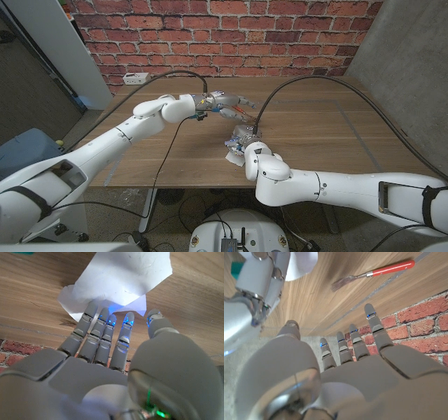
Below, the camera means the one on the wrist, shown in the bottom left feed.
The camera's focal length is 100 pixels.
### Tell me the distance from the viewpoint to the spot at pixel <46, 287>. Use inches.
Roughly 7.1 inches from the viewpoint.

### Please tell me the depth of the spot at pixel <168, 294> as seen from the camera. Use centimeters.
It's roughly 17.3 centimeters from the lens.

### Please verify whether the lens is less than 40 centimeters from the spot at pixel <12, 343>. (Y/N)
N.

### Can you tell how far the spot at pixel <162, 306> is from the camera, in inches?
It's about 7.9 inches away.

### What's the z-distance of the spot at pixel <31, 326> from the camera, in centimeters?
Roughly 35.3 centimeters.

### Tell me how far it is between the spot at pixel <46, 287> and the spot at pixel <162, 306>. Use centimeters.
Estimated: 21.3 centimeters.

